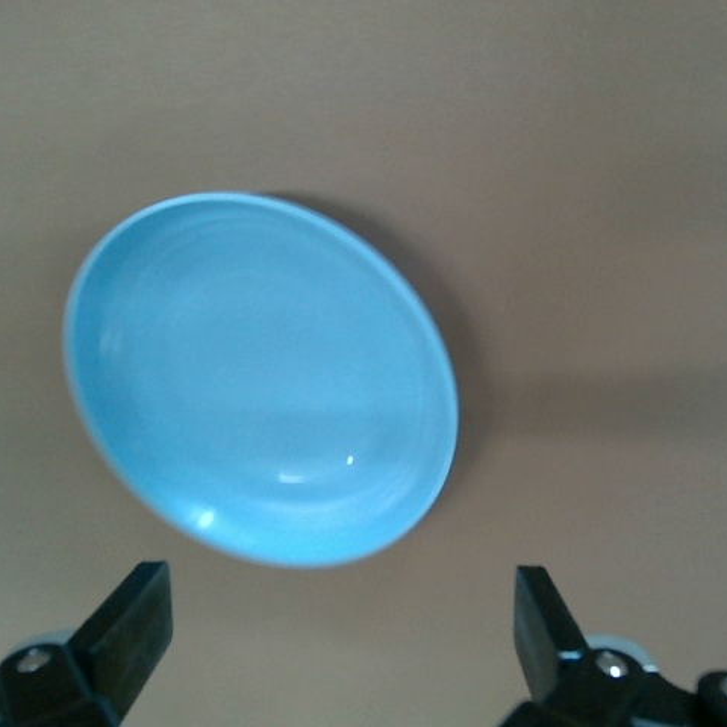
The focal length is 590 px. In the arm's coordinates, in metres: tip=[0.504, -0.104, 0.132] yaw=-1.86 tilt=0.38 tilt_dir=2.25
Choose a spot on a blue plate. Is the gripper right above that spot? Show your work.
Blue plate: pixel (259, 374)
Spot straight below the gripper: (419, 385)
Gap right in the picture ≈ -0.084 m
Gap up in the picture ≈ -0.005 m
Picture right, in the arm's axes = (cos(yaw), sin(yaw)) = (cos(-1.86), sin(-1.86)) = (-0.285, -0.958)
Picture up, in the arm's axes = (-sin(yaw), cos(yaw)) = (0.958, -0.285)
Move = gap right × picture right + gap up × picture up = -0.084 × (-0.285, -0.958) + (-0.005) × (0.958, -0.285) = (0.019, 0.082) m
Goal = tip + move = (0.504, -0.104) + (0.019, 0.082) = (0.523, -0.022) m
Distance to move = √(0.019² + 0.082²) = 0.084 m
Lined up (within 0.02 m)? 0.084 ≥ 0.02, so no
